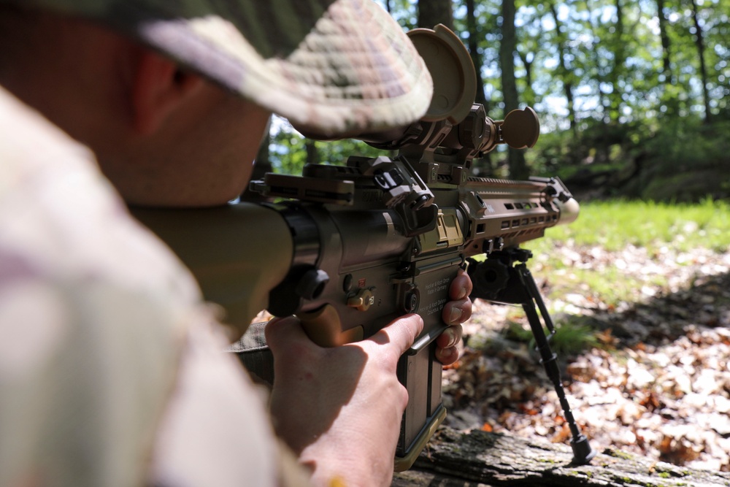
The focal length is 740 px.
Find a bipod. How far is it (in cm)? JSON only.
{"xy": [526, 293], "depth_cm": 81.5}
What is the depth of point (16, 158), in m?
0.24
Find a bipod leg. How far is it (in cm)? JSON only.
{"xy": [551, 361], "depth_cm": 80.0}
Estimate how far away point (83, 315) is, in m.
0.24
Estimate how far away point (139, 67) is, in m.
0.29
